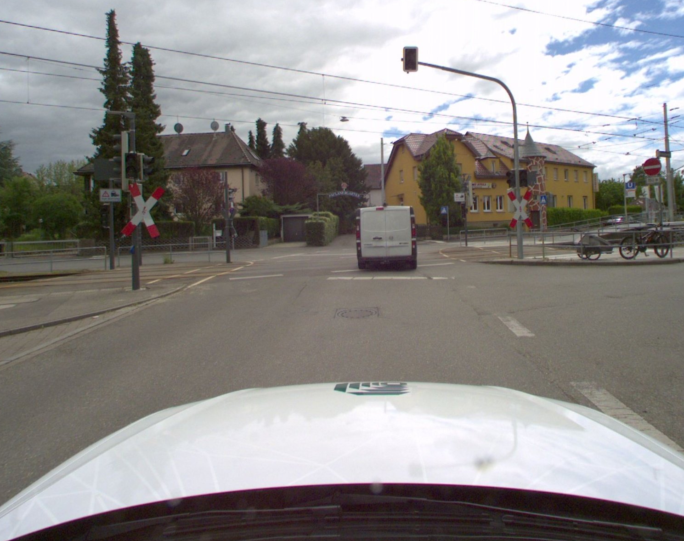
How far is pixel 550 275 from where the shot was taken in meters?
11.4

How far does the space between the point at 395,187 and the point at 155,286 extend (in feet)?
126

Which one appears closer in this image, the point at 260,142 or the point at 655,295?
the point at 655,295

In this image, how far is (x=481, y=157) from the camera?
4428cm

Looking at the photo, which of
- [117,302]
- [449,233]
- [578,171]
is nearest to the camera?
[117,302]

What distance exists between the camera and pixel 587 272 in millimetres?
11668

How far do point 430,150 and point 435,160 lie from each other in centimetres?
181

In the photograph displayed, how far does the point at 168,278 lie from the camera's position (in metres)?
12.8

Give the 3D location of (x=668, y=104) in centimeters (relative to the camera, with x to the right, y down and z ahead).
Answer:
(3001, -1497, 3784)

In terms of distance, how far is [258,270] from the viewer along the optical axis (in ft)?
49.3

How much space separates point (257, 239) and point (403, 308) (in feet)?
87.9

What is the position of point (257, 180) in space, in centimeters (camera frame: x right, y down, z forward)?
(-876, -939, 4645)

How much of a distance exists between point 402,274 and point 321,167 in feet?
118

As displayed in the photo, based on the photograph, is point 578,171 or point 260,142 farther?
point 260,142

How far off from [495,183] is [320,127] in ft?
76.1

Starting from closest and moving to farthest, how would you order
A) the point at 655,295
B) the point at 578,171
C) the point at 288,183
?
1. the point at 655,295
2. the point at 288,183
3. the point at 578,171

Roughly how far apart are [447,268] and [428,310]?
264 inches

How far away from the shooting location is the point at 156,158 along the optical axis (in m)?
31.0

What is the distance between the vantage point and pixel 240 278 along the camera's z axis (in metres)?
12.5

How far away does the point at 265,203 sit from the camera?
36.2m

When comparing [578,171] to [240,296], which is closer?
[240,296]

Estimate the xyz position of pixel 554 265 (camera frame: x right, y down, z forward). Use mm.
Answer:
(6629, -149, 13598)

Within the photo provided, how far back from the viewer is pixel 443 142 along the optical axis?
39.3 metres
